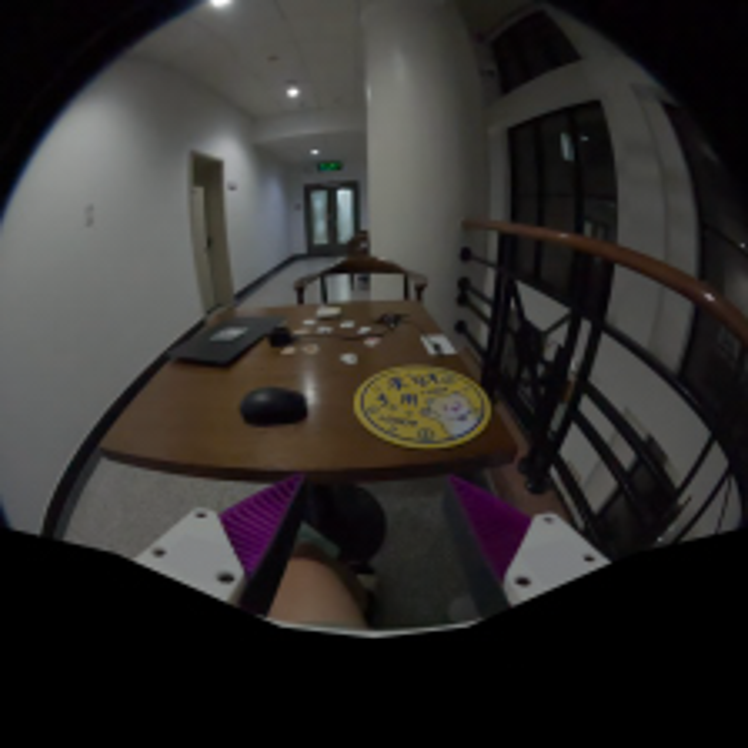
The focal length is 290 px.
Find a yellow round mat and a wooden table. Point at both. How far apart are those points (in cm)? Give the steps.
Yellow round mat: pixel (422, 409), depth: about 44.7 cm
Wooden table: pixel (202, 429), depth: about 40.4 cm
Difference across the image: about 35.2 cm
Depth difference = 44.7 - 40.4 = 4.3 cm
Distance = sqrt(difference across the image^2 + depth difference^2) = sqrt(35.2^2 + 4.3^2) = 35.5 cm
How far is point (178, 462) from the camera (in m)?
0.338
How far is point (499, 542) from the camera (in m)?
0.087
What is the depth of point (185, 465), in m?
0.340
